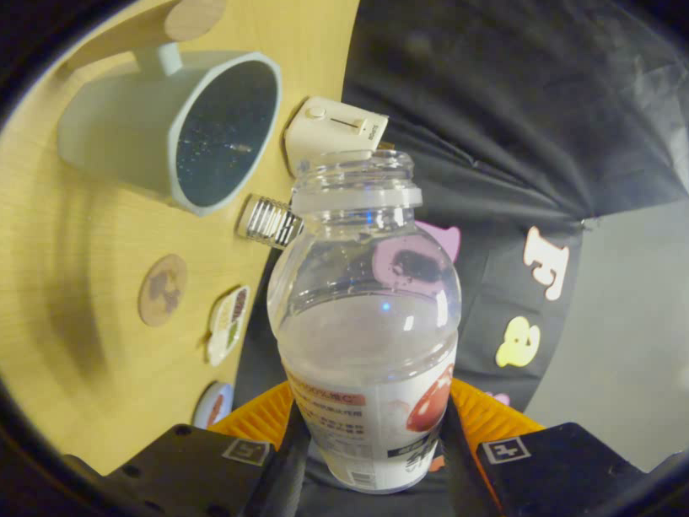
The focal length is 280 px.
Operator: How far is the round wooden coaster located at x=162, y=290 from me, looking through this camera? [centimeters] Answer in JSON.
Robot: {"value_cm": 23.8}
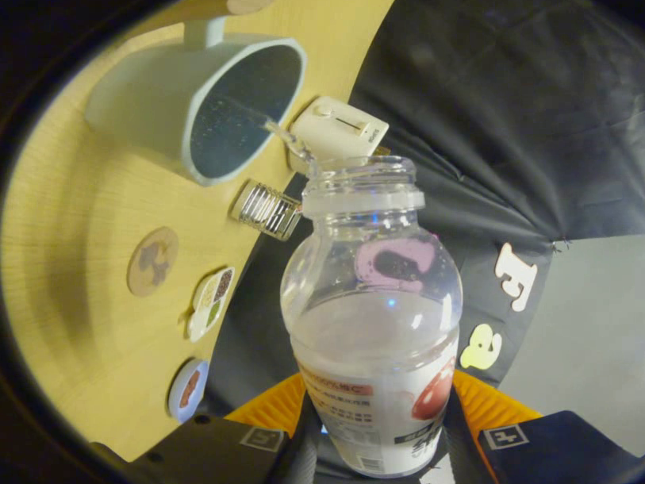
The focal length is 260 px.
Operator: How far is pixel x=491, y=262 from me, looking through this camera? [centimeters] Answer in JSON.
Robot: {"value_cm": 98.2}
